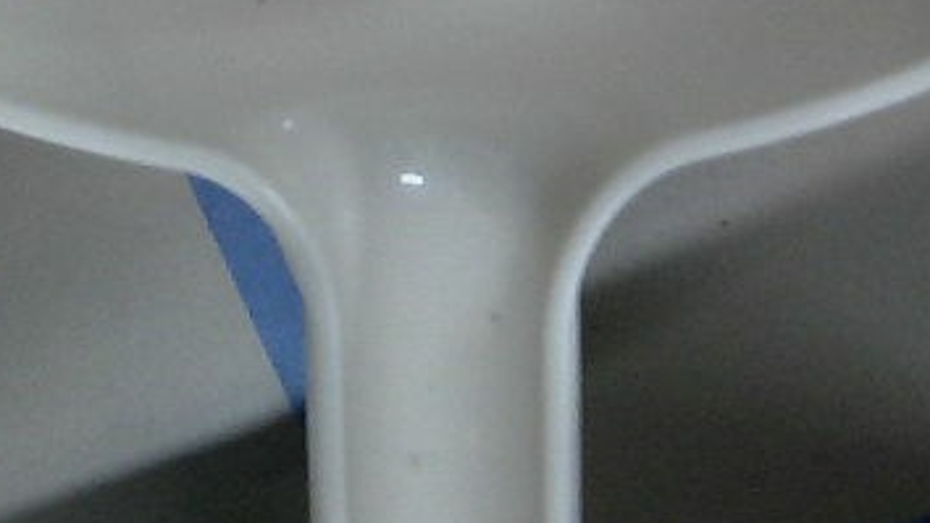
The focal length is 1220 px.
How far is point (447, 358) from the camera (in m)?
0.142
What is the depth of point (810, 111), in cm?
14.1
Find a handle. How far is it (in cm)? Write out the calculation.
Pixel: (440, 277)
Edges: (313, 508), (576, 508)
Span in pixels = 576 − 313 = 263 px
Physical span ≈ 3.1 cm
Depth = focal length × physical span ÷ span in pixels = 1220 × 3.1 ÷ 263 = 14.4 cm
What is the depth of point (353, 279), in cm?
14.3
